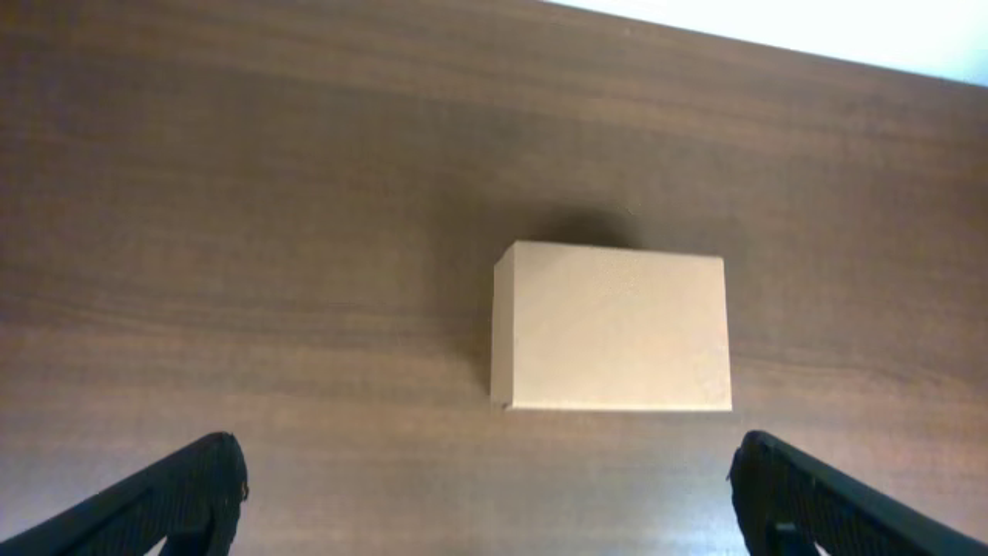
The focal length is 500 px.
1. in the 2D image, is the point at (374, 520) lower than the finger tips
yes
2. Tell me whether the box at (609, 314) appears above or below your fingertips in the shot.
above
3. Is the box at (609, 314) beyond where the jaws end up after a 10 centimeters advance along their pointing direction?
yes
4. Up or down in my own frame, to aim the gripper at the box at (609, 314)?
down
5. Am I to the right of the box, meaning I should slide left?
no
